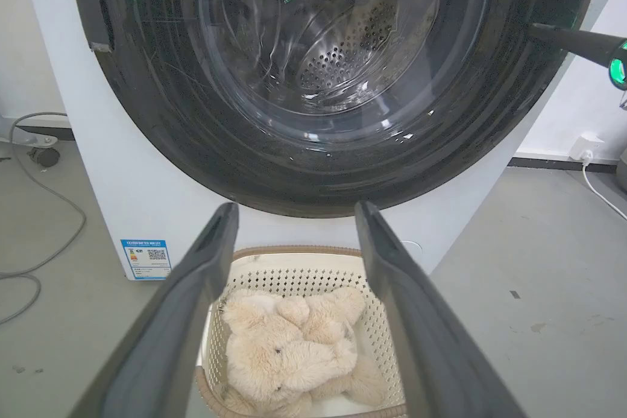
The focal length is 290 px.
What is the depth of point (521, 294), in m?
0.687
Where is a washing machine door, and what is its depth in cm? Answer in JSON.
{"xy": [293, 176], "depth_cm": 39.7}
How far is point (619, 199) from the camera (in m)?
1.088
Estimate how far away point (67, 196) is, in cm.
73.6
